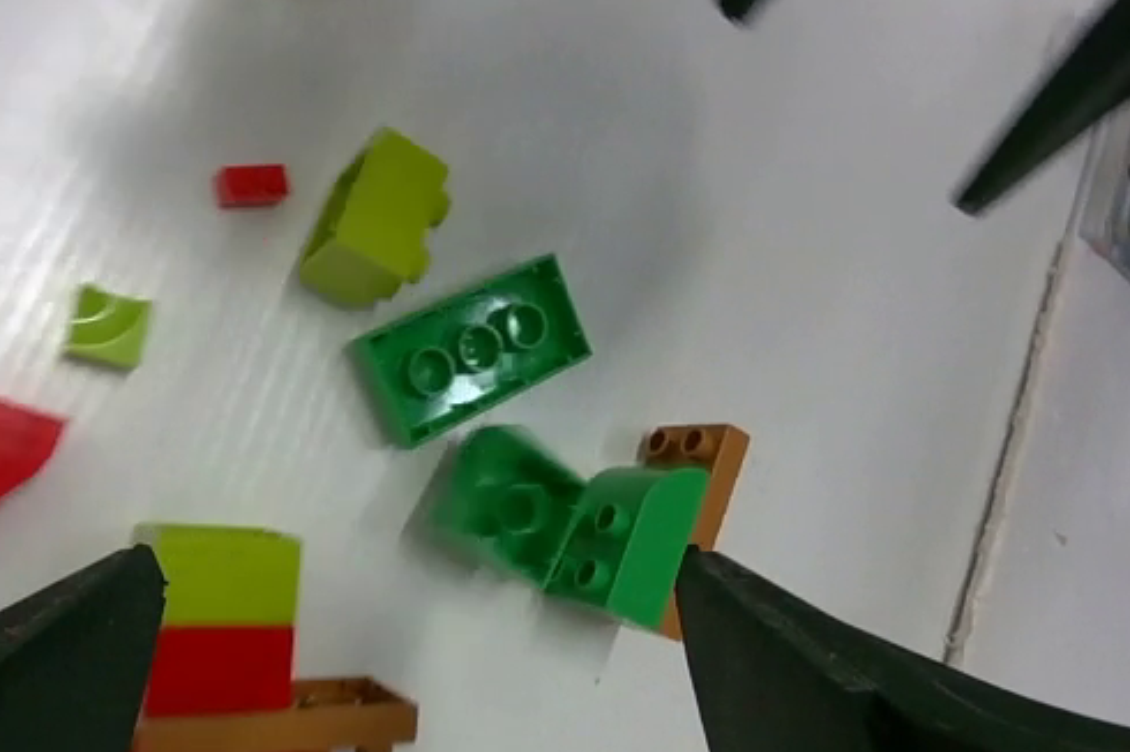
The span of the green curved brick located at [107, 331] from edge to edge is 16 mm.
